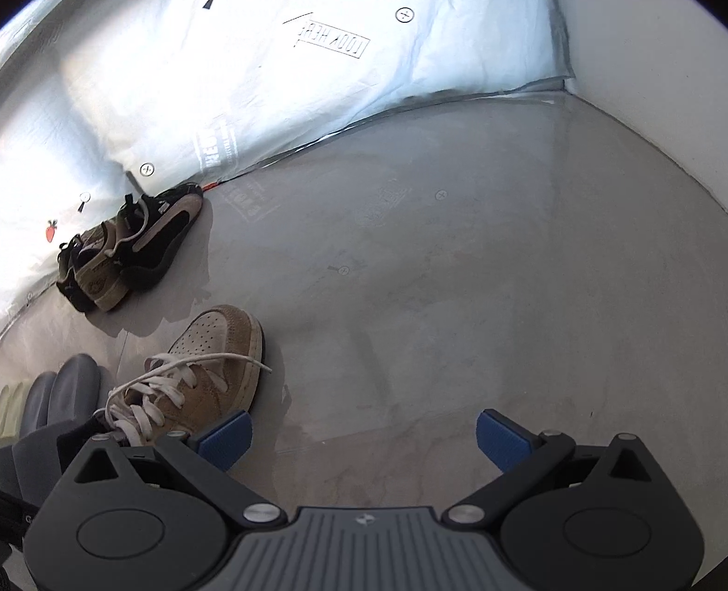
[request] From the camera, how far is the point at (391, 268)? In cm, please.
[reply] approximately 32.1 centimeters
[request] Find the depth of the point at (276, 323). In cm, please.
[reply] approximately 31.5 centimeters
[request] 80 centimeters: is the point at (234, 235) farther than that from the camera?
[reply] nope
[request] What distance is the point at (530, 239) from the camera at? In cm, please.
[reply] approximately 30.3 centimeters
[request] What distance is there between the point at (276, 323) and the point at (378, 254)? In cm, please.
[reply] approximately 11.8 centimeters
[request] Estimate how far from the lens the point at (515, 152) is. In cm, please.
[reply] approximately 40.5 centimeters
